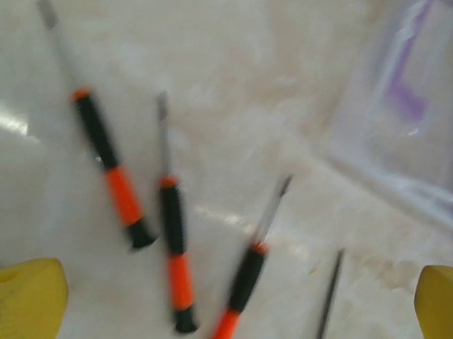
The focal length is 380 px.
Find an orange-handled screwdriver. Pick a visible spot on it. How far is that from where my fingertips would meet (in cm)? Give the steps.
Where the fingertips would meet: at (242, 281), depth ≈ 9.4 cm
Orange-handled screwdriver: at (173, 219), depth ≈ 22.5 cm
Forward = object depth - fingertip depth = 22.5 - 9.4 = 13.1 cm
Right of the fingertips ≈ -4.0 cm
Down from the fingertips ≈ 1.1 cm
Distance = √(forward² + right² + down²) = √(13.1² + (-4.0)² + 1.1²) = 13.7 cm
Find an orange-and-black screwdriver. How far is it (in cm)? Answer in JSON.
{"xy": [130, 207], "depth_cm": 21.4}
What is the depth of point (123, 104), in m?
0.222
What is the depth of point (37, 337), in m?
0.082
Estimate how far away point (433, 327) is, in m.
0.088
